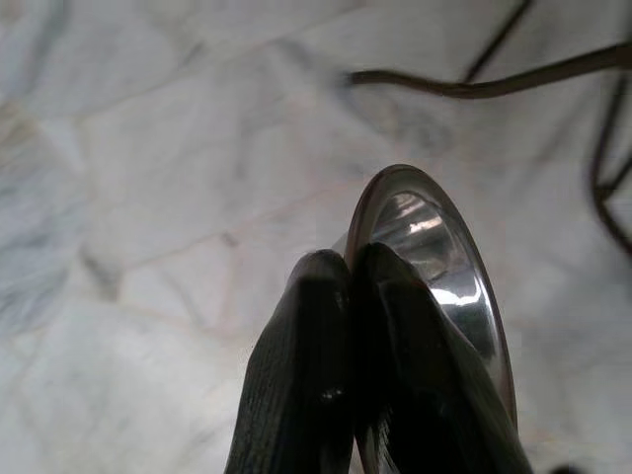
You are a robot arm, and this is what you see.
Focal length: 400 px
What's the range from the camera to the point at [137, 275]?
[A] 2.55 metres
[B] 0.40 metres
[C] 0.74 metres
[D] 1.38 metres
Answer:
C
The point at [117, 434] is how far from the camera?
[A] 0.67 metres
[B] 1.37 metres
Answer:
A
camera to the point at [484, 118] distance pls
[A] 0.47 metres
[B] 0.79 metres
Answer:
B
What is the depth value of the point at [408, 35]?
[A] 0.46 metres
[B] 0.82 metres
[C] 1.46 metres
Answer:
B
